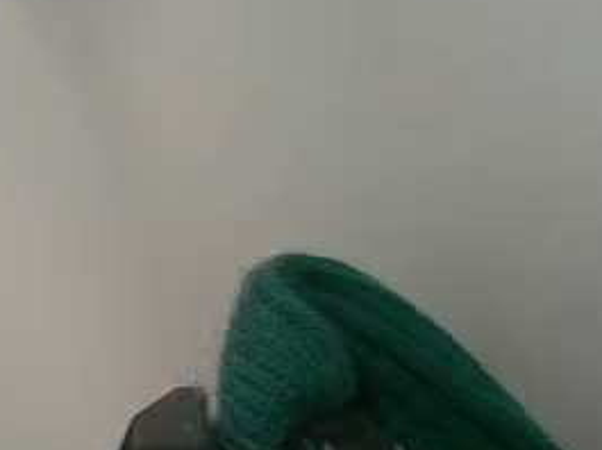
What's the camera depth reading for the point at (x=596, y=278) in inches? 3.6
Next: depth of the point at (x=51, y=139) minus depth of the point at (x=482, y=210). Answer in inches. 1.8
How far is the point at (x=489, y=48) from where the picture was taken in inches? 4.2
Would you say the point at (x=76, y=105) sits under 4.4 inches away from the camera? no
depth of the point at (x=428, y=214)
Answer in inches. 3.9
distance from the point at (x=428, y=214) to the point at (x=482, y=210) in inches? 0.2
